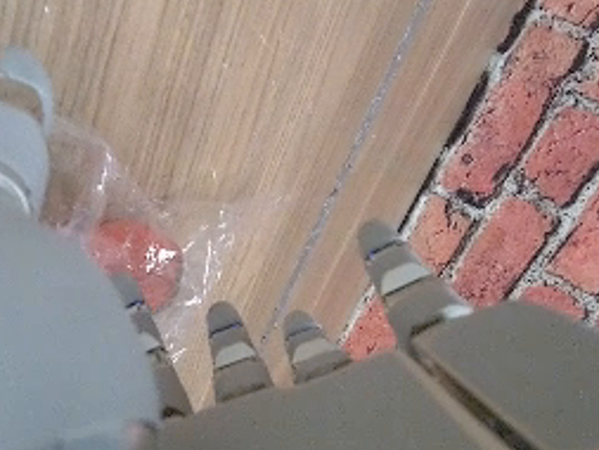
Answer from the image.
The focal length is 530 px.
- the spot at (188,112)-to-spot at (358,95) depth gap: 15.6 cm
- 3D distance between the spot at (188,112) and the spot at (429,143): 42.2 cm
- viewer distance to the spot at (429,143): 62.3 cm
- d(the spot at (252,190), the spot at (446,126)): 36.4 cm
